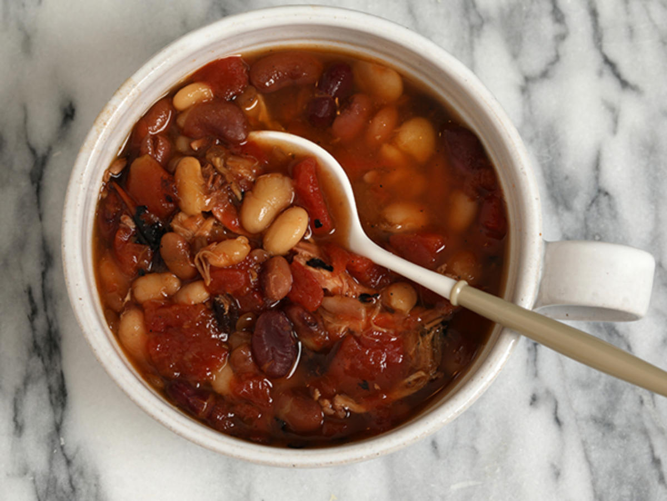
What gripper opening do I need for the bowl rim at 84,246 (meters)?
0.119 meters
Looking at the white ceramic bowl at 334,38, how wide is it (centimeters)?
11.5 centimeters
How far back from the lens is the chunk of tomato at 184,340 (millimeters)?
251 millimeters
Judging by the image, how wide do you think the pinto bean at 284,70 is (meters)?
0.009 meters
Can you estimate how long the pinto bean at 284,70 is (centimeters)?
2.0 centimeters
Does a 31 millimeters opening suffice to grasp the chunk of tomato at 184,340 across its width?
yes
